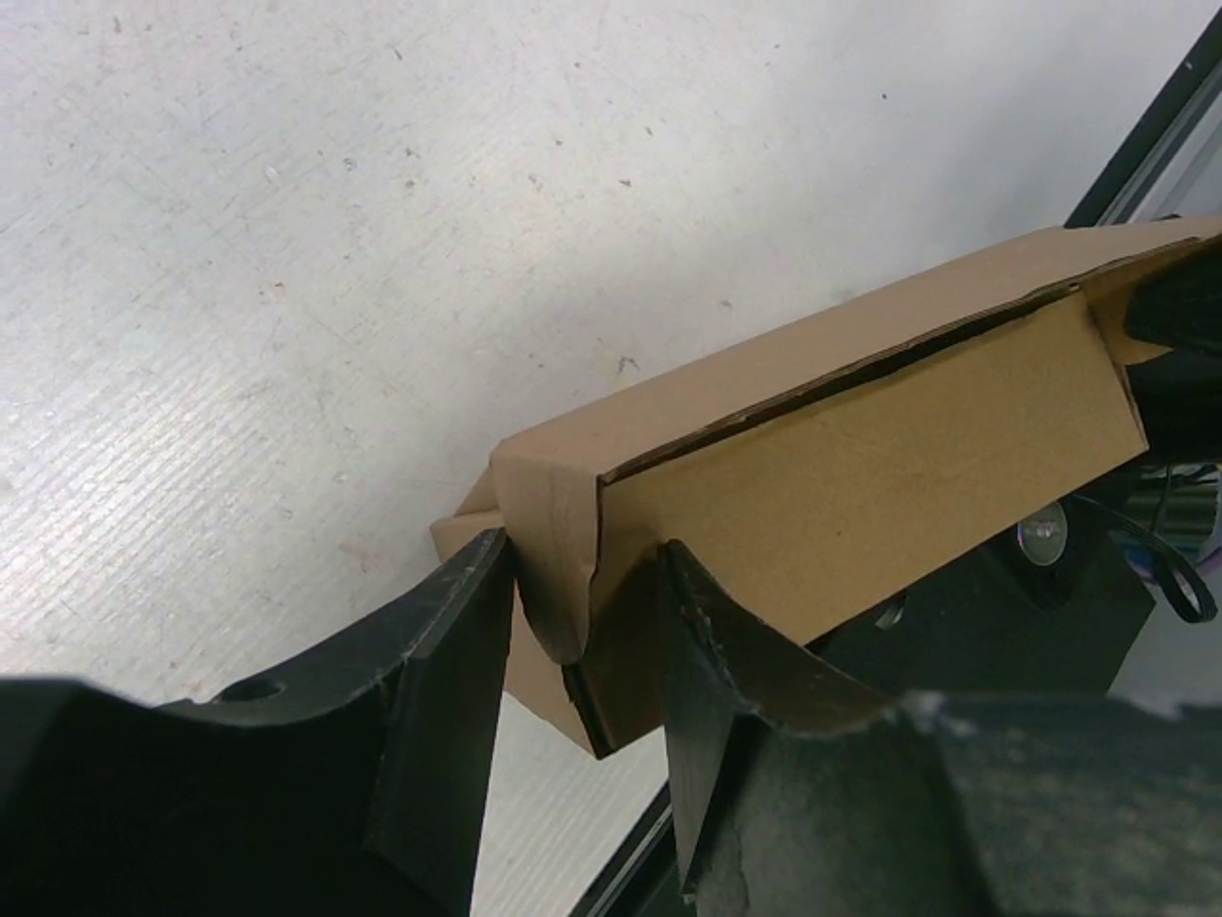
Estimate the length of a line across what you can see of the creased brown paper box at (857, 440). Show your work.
Physical span: about 6.7 cm
Edge pixels: (798, 322), (925, 574)
Span in the image = sqrt((925 - 798)^2 + (574 - 322)^2) = 282 px
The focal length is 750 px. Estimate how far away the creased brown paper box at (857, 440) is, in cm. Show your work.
Depth = focal length * physical span / span in the image = 750 * 6.7 / 282 = 17.8 cm
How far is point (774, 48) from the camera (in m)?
0.277
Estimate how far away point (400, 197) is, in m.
0.222
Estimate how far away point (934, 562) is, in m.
0.175
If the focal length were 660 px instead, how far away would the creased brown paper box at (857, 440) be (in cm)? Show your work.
Depth = focal length * physical span / span in the image = 660 * 6.7 / 282 = 15.7 cm
